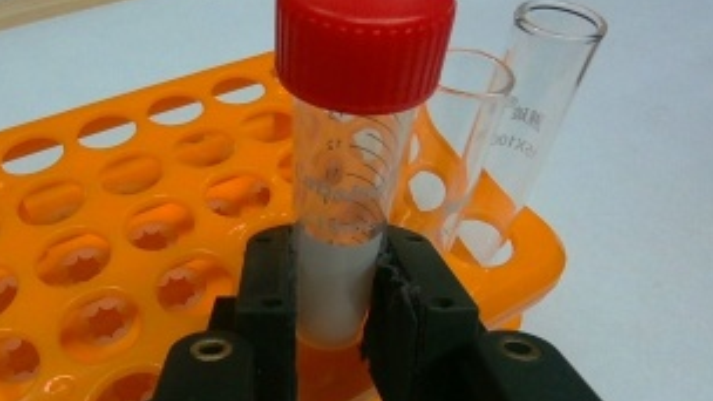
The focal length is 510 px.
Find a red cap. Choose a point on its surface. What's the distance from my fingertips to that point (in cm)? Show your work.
Where the fingertips would meet: pixel (329, 288), depth ≈ 11.4 cm
Red cap: pixel (364, 22), depth ≈ 4.8 cm
Forward = object depth − fingertip depth = 4.8 − 11.4 = -6.6 cm
Right of the fingertips ≈ -0.2 cm
Down from the fingertips ≈ -2.9 cm
Straight-line distance = √(forward² + right² + down²) = √((-6.6)² + (-0.2)² + (-2.9)²) = 7.2 cm
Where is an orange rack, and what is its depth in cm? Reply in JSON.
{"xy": [10, 261], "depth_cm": 12.6}
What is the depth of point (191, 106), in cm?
17.2
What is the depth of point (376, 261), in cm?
8.6
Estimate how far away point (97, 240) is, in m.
0.13
